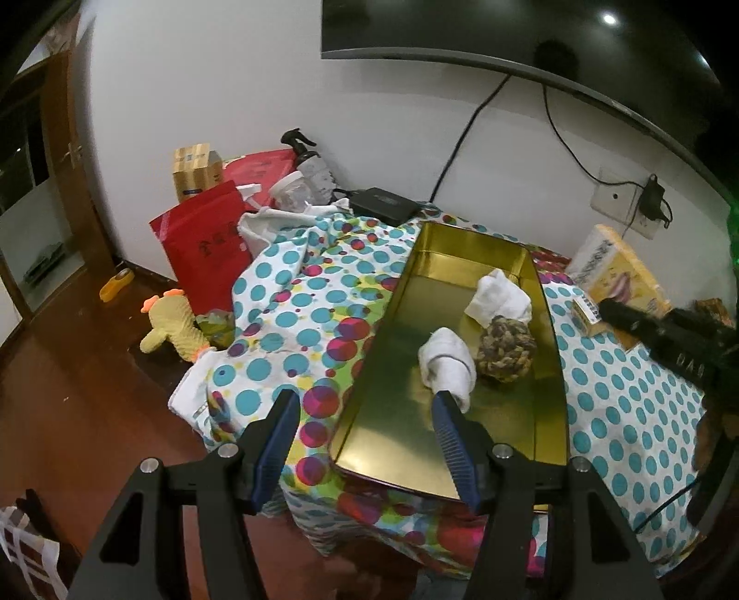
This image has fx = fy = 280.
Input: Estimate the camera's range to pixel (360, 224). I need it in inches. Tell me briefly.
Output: It's roughly 18.1 in from the lens.
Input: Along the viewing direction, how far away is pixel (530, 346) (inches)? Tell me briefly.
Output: I'd say 8.2 in.
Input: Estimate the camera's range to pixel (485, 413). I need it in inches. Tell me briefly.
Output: About 8.5 in.
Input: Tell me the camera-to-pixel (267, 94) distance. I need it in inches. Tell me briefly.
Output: 18.5 in or so.
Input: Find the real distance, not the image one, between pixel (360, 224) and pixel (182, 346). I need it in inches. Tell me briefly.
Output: approx 14.3 in
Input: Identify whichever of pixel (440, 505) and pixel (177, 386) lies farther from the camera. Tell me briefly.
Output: The farther one is pixel (177, 386).
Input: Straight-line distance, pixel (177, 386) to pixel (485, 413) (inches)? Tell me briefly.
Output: Roughly 17.3 in in a straight line.
